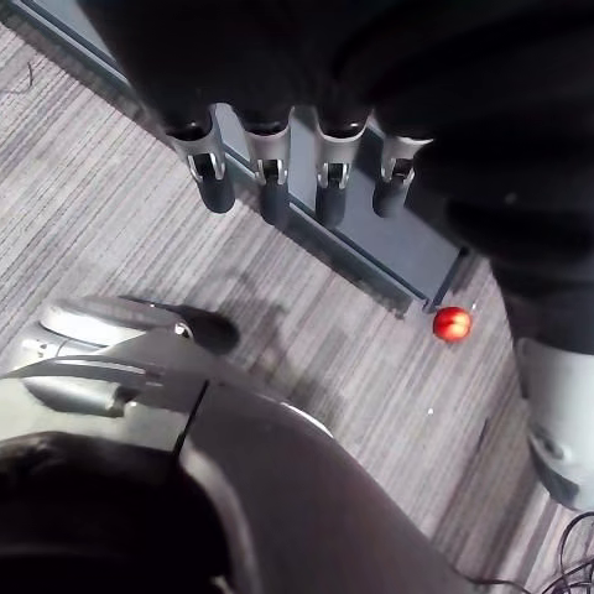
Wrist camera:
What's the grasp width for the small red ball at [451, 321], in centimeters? Around 6.2 centimeters
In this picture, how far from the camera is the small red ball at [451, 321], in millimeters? Around 653 millimeters
